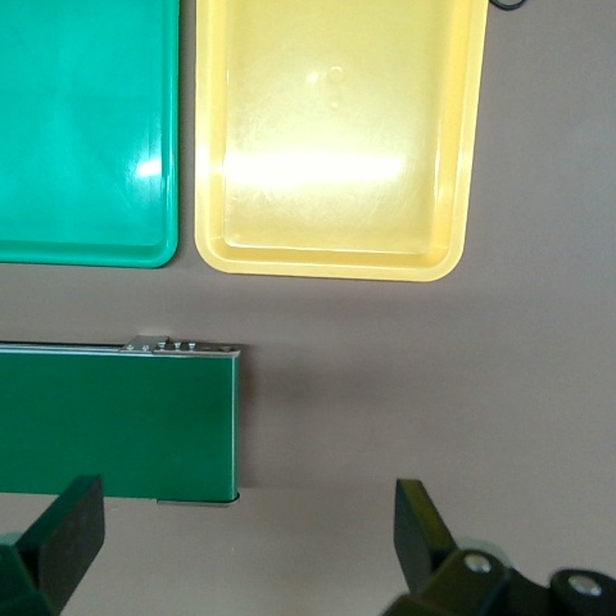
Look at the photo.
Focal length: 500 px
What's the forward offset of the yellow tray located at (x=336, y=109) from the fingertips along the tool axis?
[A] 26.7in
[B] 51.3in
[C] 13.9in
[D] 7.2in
C
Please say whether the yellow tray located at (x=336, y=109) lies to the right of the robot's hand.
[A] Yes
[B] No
A
